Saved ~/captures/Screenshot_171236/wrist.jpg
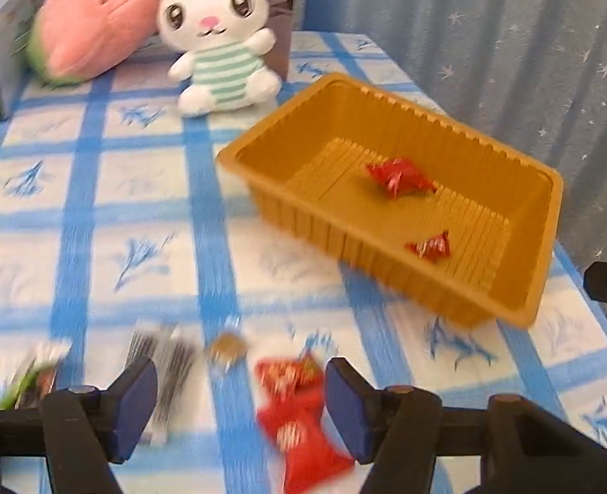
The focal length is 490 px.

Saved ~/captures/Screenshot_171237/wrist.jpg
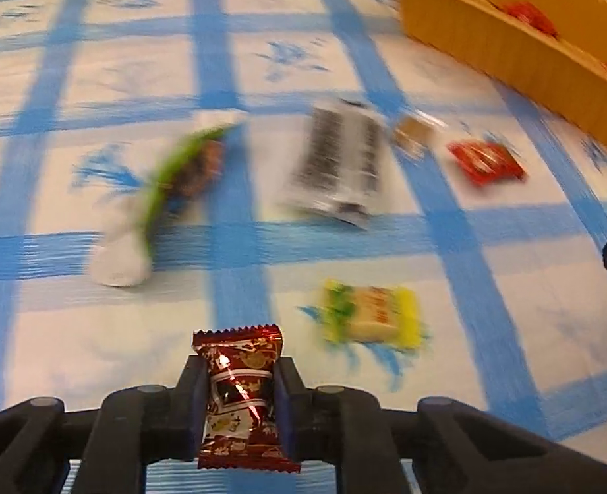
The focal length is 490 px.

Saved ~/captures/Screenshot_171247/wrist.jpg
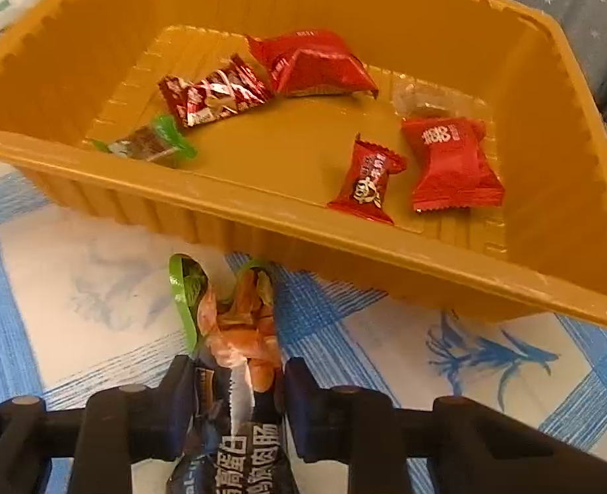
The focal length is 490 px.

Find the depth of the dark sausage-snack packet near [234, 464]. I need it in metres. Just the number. 0.122
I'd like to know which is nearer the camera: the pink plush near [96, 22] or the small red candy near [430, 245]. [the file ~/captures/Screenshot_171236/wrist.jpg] small red candy
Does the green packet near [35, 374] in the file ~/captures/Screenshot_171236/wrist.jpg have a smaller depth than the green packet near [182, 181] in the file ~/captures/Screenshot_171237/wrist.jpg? no
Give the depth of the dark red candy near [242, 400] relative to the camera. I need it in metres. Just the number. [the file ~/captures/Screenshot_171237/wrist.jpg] 0.144
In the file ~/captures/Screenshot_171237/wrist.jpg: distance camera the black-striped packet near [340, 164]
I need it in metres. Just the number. 0.252
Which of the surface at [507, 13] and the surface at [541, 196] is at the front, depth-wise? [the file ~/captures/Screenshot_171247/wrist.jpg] surface at [541, 196]
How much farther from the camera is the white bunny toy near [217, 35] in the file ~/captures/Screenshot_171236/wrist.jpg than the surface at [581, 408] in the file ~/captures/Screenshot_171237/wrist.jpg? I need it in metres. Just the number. 0.286
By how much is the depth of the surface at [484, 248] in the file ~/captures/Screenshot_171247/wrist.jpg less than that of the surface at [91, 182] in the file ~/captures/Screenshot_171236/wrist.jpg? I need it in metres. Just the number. 0.213
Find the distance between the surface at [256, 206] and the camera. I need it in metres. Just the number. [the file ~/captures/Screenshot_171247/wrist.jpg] 0.138
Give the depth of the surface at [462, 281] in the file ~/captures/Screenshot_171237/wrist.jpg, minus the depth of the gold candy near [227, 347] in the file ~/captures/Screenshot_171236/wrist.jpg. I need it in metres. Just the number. -0.092
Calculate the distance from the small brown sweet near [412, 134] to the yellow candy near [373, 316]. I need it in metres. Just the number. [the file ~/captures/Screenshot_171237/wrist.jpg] 0.134
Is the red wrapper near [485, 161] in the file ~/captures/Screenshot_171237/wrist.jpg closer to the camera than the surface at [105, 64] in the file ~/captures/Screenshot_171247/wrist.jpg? no
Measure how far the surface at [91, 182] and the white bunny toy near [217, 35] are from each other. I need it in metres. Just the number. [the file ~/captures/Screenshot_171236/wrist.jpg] 0.207
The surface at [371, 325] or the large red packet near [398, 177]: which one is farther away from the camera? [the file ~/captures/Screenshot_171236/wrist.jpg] large red packet near [398, 177]
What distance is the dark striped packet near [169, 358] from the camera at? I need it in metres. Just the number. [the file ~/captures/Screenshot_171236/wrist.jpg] 0.310
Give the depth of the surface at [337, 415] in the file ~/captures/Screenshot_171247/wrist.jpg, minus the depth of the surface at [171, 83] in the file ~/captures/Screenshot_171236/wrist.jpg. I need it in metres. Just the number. -0.498
